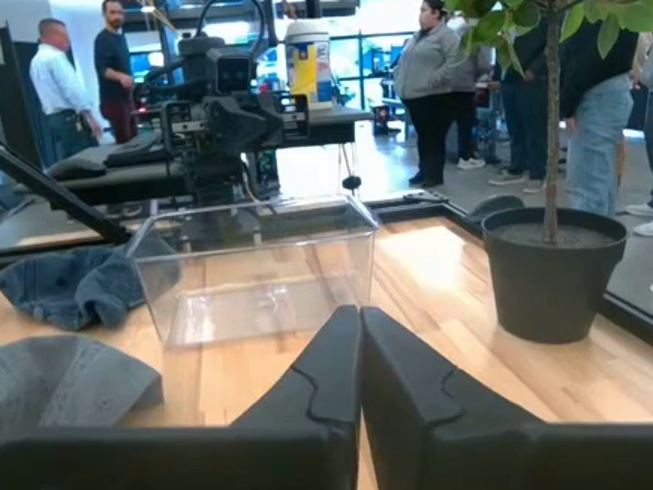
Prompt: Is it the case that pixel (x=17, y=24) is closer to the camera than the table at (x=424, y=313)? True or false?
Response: false

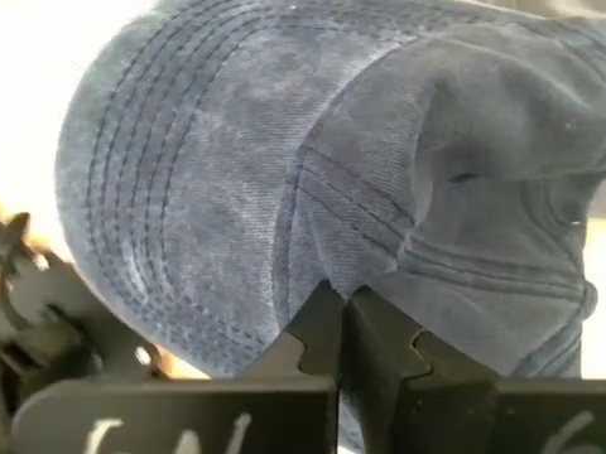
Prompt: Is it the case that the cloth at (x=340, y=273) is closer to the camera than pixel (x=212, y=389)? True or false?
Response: false

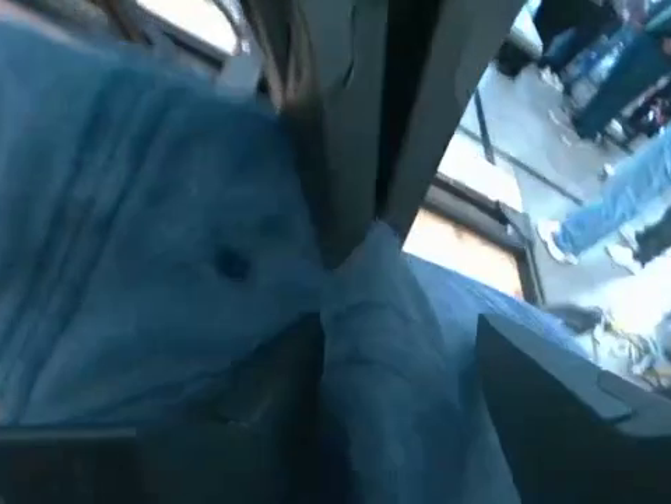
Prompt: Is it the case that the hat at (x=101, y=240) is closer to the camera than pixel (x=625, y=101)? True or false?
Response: true

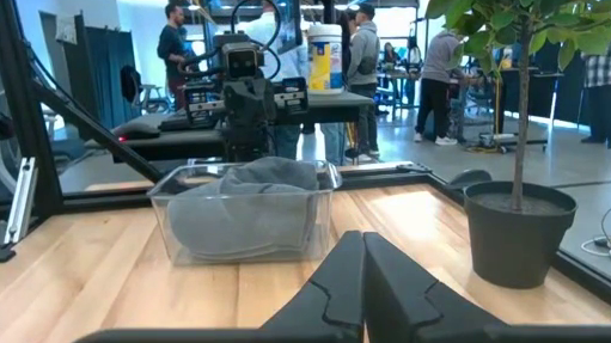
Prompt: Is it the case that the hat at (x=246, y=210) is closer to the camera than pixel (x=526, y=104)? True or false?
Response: false

